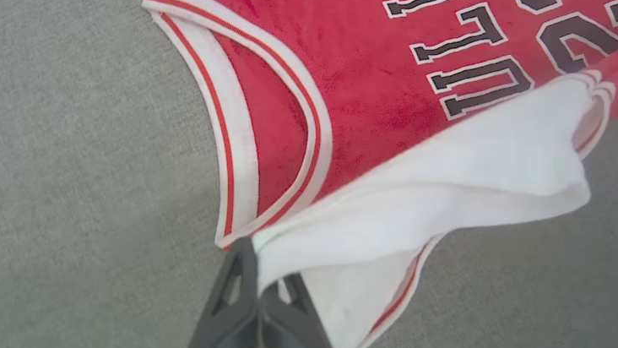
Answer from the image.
**Checking: how far is the point at <3, 165> from my camera right now? (Unit: mm)**
238 millimetres.

**Checking: how far is the point at <94, 258> from my camera right now? (Unit: mm)**
225 millimetres.

**Checking: how far is the point at <111, 3> from my camera right now? (Unit: mm)**
272 millimetres.

